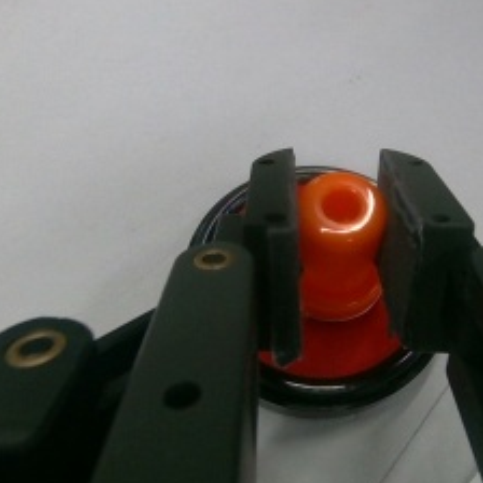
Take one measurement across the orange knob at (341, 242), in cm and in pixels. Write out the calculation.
Actual span ≈ 3.2 cm
Endpoints: (341, 173), (341, 320)
Apparent span = 320 - 173 = 147 px
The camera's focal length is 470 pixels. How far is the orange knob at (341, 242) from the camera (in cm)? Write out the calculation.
Distance from the camera = focal length * actual span / apparent span = 470 * 3.2 / 147 = 10.2 cm
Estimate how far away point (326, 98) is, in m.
0.17
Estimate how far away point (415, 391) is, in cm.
11.7
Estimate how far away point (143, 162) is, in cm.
15.0
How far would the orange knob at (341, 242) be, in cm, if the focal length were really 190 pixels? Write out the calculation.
Distance from the camera = focal length * actual span / apparent span = 190 * 3.2 / 147 = 4.1 cm
